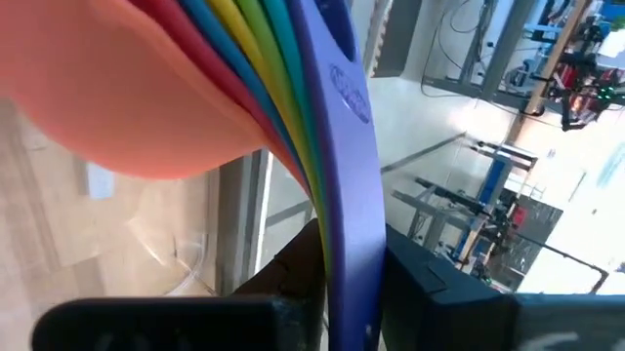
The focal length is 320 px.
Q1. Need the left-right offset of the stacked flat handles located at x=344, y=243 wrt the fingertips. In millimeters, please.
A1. left by 5 mm

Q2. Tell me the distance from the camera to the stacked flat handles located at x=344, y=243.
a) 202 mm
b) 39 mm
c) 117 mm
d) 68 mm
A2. d

